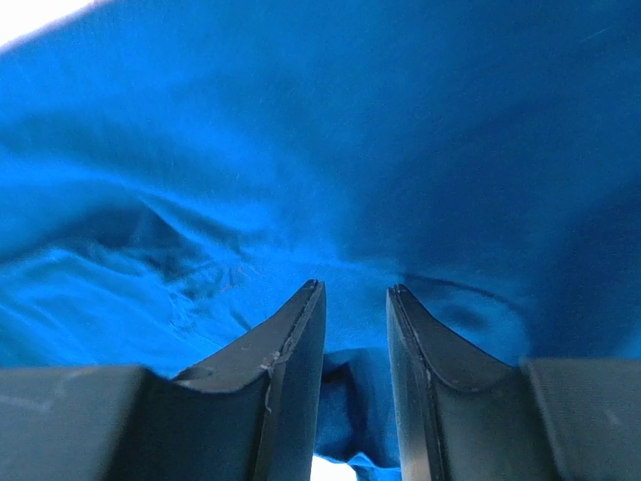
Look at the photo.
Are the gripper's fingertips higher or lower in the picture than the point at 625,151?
Lower
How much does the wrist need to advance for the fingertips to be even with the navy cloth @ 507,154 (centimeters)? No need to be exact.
Roughly 2 centimeters
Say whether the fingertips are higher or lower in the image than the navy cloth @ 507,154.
Lower
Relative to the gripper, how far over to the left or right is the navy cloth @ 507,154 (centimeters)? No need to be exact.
Right 5 centimeters
